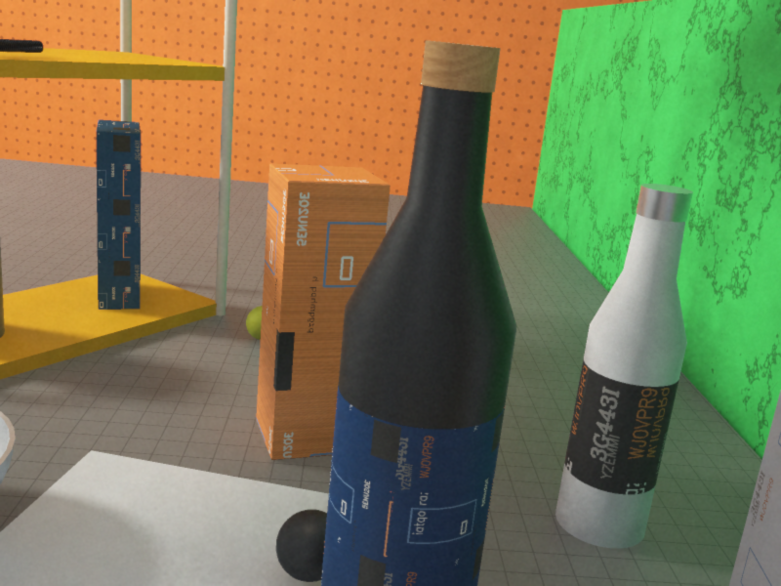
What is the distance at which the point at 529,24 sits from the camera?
249.7 cm

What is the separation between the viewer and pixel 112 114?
2850mm

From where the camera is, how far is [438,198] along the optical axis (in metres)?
0.329

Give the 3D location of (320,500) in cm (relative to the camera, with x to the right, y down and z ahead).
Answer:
(-4.7, 13.9, 55.0)

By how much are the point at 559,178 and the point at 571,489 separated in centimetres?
98.6

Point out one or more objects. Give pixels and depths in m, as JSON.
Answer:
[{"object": "box", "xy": [118, 214], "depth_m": 0.792}]

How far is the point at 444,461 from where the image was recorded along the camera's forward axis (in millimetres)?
341

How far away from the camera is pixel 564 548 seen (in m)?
0.526

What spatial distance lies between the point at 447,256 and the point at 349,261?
0.242 m

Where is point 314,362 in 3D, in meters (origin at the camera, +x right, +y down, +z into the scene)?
(-0.054, 0.050, 0.581)

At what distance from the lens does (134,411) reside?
2.119 ft

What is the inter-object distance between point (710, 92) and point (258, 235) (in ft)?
2.133

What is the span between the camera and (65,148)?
2.922 metres

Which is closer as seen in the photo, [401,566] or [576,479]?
[401,566]

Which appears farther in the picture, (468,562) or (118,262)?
(118,262)

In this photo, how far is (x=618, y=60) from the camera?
46.04 inches

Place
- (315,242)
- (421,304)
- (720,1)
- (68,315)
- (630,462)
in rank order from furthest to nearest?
1. (720,1)
2. (68,315)
3. (315,242)
4. (630,462)
5. (421,304)

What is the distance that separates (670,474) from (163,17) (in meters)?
2.529
